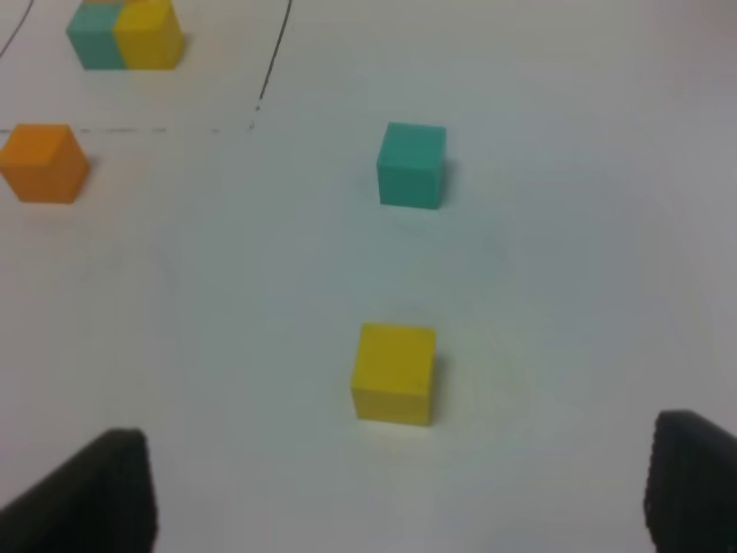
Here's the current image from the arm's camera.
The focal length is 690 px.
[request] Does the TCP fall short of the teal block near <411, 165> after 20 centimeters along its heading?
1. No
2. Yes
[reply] 2
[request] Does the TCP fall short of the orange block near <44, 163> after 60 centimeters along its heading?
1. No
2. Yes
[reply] 1
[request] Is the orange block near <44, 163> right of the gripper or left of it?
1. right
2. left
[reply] 2
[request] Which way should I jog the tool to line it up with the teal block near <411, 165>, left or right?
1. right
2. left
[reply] 1
